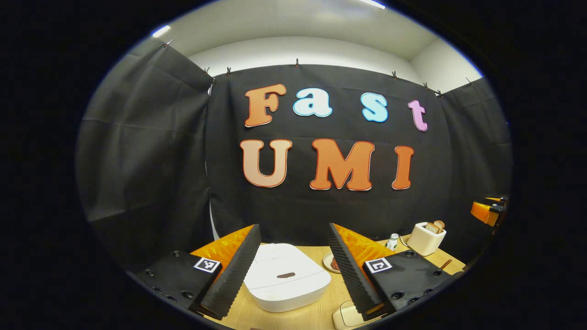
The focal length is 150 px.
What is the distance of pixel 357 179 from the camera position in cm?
78.9

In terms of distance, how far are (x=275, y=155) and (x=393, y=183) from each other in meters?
0.769

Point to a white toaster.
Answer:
(426, 238)

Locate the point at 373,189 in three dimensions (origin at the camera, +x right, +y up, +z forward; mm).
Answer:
(486, -152, 783)

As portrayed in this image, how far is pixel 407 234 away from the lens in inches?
29.23

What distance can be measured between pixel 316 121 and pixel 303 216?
0.650 metres

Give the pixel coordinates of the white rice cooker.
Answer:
[284, 277]

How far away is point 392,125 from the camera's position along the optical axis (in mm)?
774

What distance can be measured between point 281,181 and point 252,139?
1.154 ft

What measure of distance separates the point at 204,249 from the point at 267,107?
95.7cm

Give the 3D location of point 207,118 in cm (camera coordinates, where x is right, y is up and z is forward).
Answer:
(-64.3, 41.3, 91.3)

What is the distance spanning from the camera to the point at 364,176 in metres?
0.786

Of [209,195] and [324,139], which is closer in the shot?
[324,139]

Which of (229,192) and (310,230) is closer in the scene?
(310,230)

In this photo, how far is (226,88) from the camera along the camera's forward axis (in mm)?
915

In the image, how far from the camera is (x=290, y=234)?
841 mm

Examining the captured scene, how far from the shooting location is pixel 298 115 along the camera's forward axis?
842mm

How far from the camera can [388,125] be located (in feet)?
2.551
